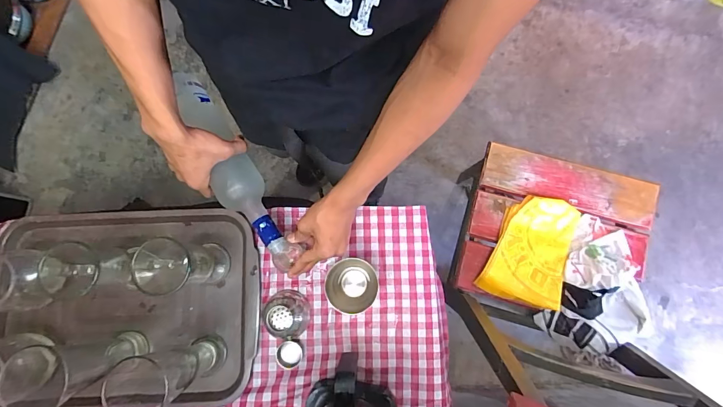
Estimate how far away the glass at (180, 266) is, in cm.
53.6
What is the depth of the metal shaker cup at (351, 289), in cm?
54.6
